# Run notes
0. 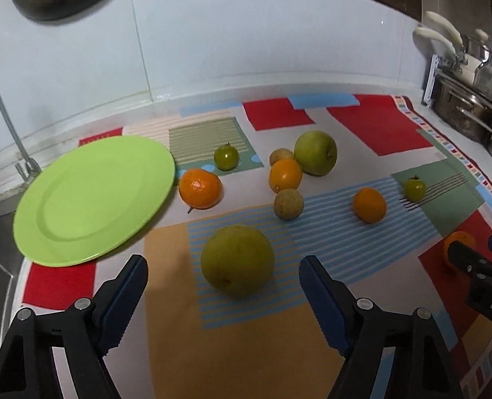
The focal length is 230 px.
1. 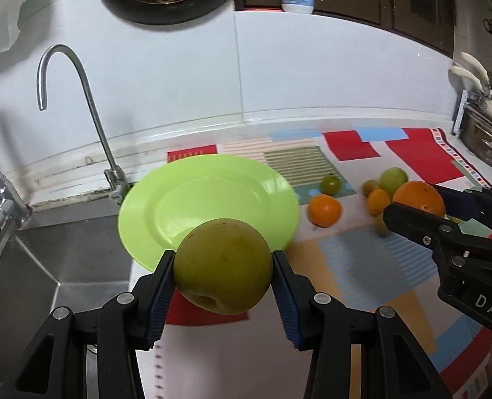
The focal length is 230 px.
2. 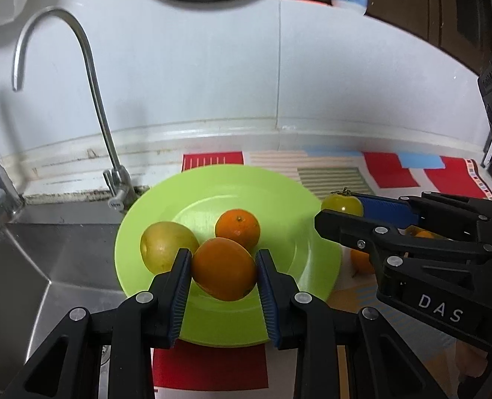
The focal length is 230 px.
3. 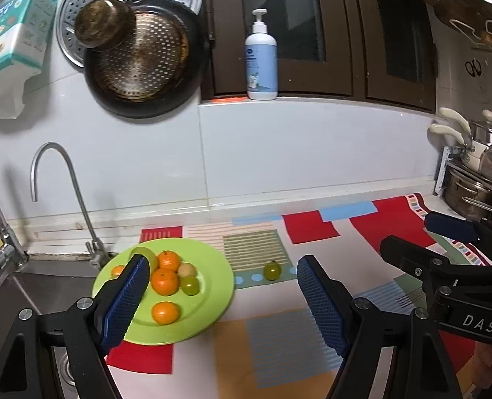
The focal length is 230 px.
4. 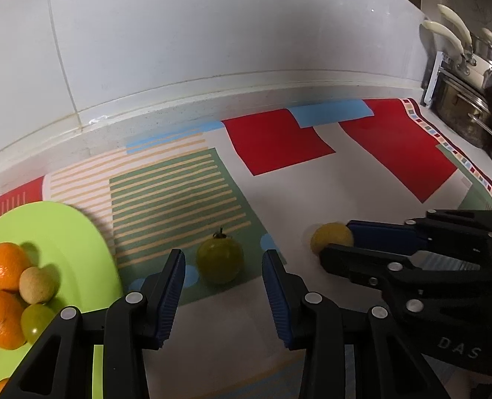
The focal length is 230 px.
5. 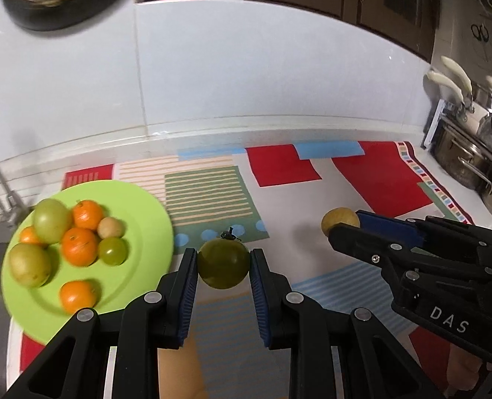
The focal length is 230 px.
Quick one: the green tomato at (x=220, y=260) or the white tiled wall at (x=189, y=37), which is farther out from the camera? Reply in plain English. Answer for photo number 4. That would be the white tiled wall.
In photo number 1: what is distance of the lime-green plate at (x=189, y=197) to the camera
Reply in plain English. I'd say 296 mm.
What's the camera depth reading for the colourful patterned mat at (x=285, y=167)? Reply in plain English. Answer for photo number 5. Estimated at 344 mm.
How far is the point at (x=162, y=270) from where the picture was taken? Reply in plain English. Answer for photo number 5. Roughly 184 mm.
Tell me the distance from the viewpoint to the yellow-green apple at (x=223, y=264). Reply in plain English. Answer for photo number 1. I'd estimate 89 mm.
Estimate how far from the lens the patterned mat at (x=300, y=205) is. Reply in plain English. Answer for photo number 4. It's 181 mm away.
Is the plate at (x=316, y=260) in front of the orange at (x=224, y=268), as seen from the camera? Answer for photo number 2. no
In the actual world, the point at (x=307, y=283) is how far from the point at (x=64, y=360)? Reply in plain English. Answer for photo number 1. Roughly 94 mm in a straight line.
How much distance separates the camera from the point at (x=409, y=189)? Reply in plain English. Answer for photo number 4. Its depth is about 202 mm.
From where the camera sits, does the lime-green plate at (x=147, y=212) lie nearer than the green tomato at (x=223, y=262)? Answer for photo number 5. no
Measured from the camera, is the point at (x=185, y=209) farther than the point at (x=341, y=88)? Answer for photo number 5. no
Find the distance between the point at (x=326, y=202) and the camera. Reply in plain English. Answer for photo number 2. I'd estimate 143 mm.
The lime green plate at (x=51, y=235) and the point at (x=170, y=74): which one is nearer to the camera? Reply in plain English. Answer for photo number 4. The lime green plate at (x=51, y=235) is closer.
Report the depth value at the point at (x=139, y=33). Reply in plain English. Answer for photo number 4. Around 152 mm.
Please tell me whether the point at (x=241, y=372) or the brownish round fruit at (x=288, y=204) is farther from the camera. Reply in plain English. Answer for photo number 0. That's the brownish round fruit at (x=288, y=204).
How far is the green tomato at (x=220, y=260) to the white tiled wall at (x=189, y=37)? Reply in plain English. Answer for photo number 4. roughly 205 mm
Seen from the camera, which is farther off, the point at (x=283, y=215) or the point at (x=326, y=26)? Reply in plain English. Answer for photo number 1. The point at (x=326, y=26), I'd say.
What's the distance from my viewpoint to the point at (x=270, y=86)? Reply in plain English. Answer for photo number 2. About 295 mm from the camera.
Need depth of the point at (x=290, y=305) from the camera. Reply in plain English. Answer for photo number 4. The point at (x=290, y=305) sits about 76 mm away.
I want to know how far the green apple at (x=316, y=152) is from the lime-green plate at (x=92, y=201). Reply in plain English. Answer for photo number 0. Approximately 249 mm.
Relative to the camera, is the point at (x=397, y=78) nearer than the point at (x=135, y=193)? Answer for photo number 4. no
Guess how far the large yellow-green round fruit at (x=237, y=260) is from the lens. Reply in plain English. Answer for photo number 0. Close to 130 mm.
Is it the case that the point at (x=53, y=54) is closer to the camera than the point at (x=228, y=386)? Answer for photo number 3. no
